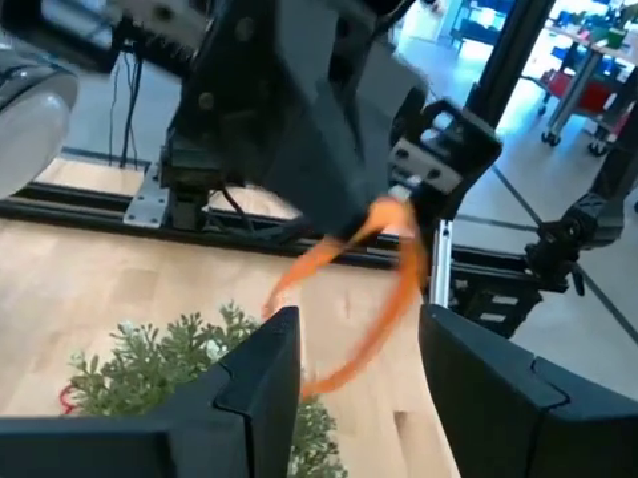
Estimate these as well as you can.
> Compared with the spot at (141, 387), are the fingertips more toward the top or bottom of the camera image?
top
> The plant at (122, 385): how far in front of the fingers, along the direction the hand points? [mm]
approx. 88 millimeters
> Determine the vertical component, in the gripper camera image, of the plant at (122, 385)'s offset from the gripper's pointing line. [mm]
down 90 millimeters
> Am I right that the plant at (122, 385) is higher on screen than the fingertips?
no
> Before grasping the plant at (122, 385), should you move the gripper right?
no
